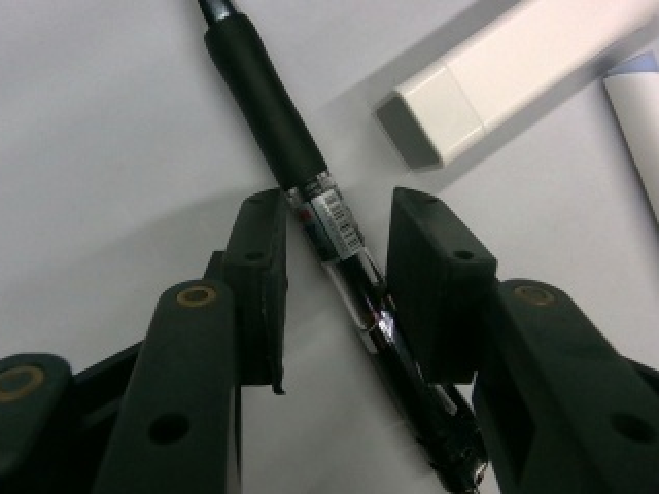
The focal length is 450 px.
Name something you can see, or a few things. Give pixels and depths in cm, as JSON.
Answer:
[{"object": "black pen", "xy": [268, 93], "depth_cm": 9.4}]

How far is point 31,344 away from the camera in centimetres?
9.4

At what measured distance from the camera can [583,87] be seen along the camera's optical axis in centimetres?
12.3

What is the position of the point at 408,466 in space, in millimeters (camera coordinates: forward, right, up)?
(116, 20, -57)

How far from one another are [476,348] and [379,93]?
65mm

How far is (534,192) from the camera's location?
0.396ft

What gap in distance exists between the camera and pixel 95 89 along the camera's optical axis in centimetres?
9.5

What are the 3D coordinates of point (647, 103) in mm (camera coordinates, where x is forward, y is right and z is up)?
(115, 80, 36)

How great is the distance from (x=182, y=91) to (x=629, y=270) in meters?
0.128

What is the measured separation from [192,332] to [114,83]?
2.59 inches

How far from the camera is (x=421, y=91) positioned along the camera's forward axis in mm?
90

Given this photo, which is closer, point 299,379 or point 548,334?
point 548,334

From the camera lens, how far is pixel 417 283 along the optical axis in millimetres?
83

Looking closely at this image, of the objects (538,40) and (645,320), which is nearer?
(538,40)

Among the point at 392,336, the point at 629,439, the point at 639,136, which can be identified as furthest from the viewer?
the point at 639,136

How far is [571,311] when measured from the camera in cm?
6.9

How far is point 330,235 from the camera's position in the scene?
9.5 cm

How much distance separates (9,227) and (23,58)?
3.6 cm
